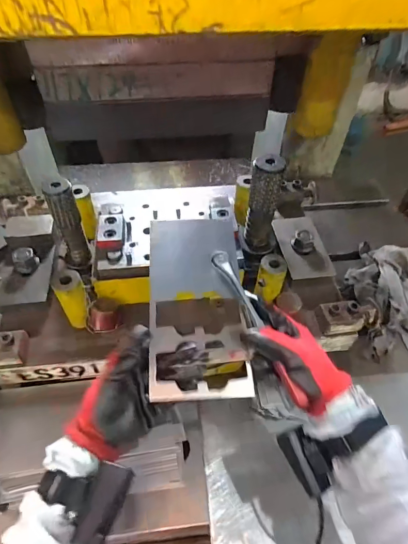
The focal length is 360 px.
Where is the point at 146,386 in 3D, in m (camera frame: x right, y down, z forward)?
(-0.067, 0.134, 0.408)

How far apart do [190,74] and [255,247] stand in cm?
32.1

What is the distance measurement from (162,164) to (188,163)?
0.105 m

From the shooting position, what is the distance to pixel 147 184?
4.408ft

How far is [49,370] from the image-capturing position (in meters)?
0.532

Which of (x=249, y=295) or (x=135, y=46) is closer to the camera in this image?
(x=135, y=46)

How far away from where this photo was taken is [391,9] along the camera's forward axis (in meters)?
0.125

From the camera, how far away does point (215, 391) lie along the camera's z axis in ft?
1.326

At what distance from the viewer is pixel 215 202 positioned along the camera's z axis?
64.1cm

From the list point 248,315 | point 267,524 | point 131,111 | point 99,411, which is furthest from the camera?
point 131,111

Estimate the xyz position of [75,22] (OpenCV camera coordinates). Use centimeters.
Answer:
(-4.0, -7.7, 11.7)

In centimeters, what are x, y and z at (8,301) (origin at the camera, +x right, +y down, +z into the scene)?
(-31.5, 4.8, 57.0)

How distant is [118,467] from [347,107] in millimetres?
947

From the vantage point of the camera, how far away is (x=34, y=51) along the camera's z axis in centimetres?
31.8

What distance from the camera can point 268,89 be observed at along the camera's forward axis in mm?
368

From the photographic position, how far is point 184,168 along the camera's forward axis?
57.08 inches

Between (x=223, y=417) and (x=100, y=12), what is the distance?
583 millimetres

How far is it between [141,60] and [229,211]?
300 millimetres

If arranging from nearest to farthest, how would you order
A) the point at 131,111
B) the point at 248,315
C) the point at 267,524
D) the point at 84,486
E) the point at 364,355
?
1. the point at 84,486
2. the point at 248,315
3. the point at 267,524
4. the point at 364,355
5. the point at 131,111

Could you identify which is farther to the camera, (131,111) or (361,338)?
(131,111)

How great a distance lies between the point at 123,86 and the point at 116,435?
1.149ft

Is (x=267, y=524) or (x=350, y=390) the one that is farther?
(x=267, y=524)

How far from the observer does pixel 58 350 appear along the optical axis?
0.538 meters
